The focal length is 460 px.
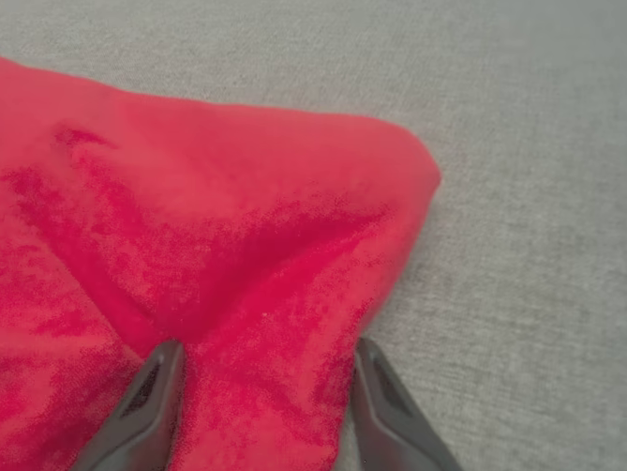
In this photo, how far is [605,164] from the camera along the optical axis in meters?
0.129

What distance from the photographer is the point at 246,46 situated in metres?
0.210

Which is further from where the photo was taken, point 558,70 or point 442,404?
point 558,70

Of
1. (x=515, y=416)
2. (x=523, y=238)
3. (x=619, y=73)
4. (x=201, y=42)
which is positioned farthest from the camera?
(x=201, y=42)

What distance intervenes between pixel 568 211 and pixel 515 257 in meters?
0.020

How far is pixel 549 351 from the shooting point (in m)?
0.096

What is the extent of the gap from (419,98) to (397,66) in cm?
2.3

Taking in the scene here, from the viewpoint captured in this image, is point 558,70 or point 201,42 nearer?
point 558,70

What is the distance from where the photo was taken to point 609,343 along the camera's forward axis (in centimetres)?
9.6

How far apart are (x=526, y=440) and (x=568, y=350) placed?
0.022 meters

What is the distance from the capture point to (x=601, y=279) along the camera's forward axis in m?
0.106

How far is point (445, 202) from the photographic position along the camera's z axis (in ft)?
0.414

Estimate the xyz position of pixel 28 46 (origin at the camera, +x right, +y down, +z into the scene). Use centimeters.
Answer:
(-16.3, -10.8, 26.4)

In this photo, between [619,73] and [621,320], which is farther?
[619,73]

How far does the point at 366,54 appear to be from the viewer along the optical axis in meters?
0.187

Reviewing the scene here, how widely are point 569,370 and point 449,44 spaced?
0.428ft

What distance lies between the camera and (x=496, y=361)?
9.5 centimetres

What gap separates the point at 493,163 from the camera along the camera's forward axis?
5.28 inches

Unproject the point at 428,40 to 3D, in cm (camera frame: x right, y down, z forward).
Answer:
(4.1, -7.0, 18.8)

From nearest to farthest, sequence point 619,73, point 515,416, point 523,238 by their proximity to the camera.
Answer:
point 515,416
point 523,238
point 619,73

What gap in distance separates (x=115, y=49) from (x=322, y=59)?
0.115m

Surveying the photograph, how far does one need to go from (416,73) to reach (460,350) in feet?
0.353

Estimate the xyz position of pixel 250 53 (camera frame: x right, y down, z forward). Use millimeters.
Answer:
(-27, -74, 204)
